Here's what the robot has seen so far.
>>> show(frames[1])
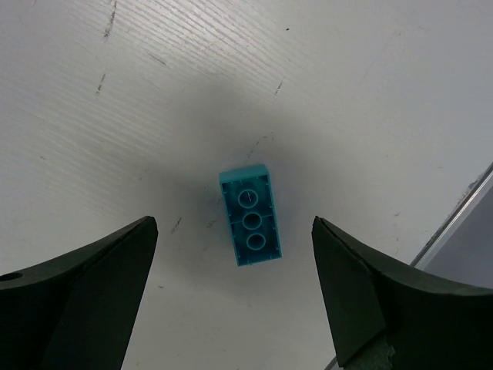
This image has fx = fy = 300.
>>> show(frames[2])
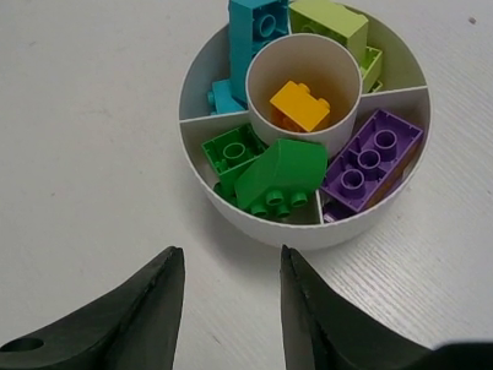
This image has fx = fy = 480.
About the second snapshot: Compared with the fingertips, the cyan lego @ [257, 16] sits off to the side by 1 centimetre to the right.
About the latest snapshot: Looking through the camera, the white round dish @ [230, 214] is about 28 centimetres away.
